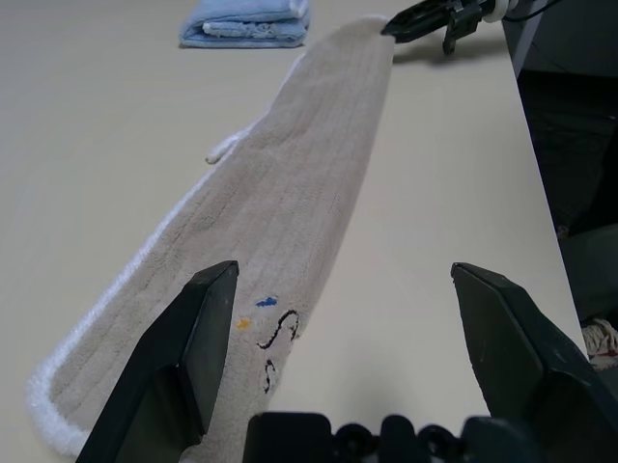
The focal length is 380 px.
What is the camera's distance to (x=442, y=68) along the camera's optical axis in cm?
49.2

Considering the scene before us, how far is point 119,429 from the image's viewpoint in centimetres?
6.2

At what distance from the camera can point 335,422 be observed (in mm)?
193

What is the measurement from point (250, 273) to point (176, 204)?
0.307ft

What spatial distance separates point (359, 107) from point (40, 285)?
0.326m

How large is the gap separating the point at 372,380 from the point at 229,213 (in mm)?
156

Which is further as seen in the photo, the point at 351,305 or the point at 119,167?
the point at 119,167

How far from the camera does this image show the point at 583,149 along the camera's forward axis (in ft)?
4.612

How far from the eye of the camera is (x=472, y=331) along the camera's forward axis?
10.6 cm

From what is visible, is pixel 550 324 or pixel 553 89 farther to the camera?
pixel 553 89

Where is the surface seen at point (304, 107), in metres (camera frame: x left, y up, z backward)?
(0.004, 0.133, -0.395)

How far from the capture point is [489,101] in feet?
1.421

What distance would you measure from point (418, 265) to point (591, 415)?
20.1cm

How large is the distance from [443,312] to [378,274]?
0.156 ft

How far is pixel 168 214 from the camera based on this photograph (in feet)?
0.955

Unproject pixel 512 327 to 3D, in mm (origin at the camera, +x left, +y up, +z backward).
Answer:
(-46, -21, -86)

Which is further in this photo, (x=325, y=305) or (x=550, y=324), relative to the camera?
(x=325, y=305)

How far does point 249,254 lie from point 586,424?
21.6 centimetres

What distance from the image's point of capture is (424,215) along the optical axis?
0.299m

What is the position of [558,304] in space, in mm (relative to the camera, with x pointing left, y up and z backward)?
(-163, -44, -246)

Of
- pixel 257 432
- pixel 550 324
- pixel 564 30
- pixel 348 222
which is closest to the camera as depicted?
pixel 257 432

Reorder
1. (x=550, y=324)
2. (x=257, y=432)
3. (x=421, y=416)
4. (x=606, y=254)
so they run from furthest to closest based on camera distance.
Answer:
1. (x=606, y=254)
2. (x=421, y=416)
3. (x=550, y=324)
4. (x=257, y=432)

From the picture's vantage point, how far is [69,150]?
1.148 feet
